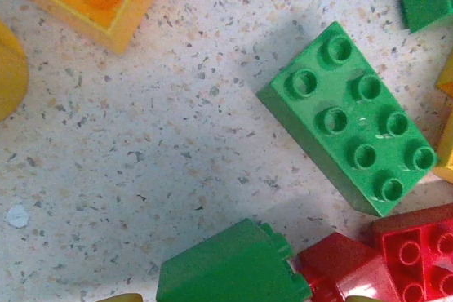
Input: Reading the objects left to right like words in a sentence, does the small green cube-shaped brick at (226, 299) come after or before the red studded brick at (443, 252)?
Output: before
Input: Camera's view: is leftward or rightward the way to push the small green cube-shaped brick at (226, 299) so it ends up touching the long green eight-stud brick at (348, 118)?
Output: rightward
Input: If the long green eight-stud brick at (348, 118) and the red studded brick at (443, 252) swapped places, which way would the long green eight-stud brick at (348, 118) have to move across the image, right or left?
Output: right
